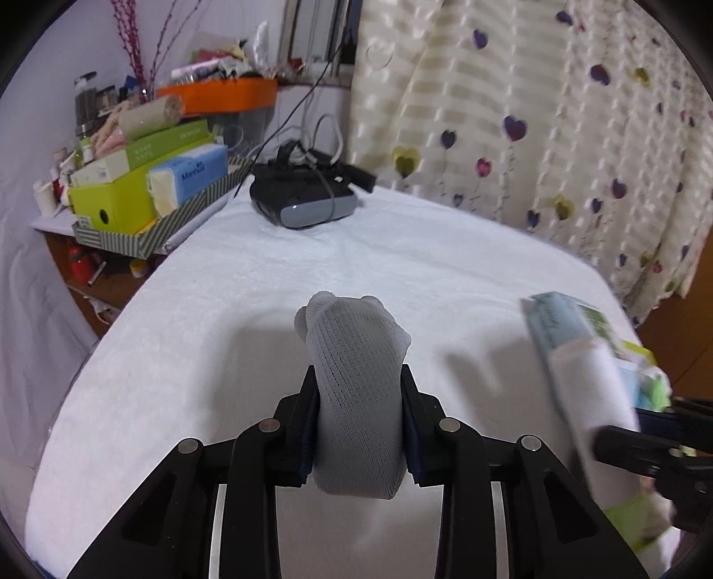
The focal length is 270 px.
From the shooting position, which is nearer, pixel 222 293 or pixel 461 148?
pixel 222 293

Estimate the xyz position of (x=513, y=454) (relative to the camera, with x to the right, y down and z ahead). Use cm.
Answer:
(4.7, 4.6, 6.4)

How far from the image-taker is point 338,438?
0.267 feet

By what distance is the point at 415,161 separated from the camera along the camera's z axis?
54.2 centimetres

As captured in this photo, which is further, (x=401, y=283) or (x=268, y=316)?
(x=401, y=283)

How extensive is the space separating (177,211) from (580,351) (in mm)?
500

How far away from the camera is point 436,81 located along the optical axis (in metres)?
0.416

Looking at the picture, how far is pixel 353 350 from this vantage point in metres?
0.090

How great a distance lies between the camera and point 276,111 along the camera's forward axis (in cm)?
57.7

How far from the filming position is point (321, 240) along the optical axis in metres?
0.326

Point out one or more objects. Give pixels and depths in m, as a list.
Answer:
- grey sock [356,379]: 0.086 m
- white table [401,249]: 0.341 m

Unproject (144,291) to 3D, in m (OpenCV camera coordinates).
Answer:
(-0.221, -0.010, 0.225)

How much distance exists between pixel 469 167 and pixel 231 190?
517mm

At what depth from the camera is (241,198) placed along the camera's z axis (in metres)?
0.391

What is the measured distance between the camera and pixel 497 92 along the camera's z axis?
1.405 ft

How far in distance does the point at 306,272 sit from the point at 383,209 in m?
0.201

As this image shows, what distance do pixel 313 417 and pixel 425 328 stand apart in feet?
0.598

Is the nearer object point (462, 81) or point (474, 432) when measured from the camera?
point (474, 432)
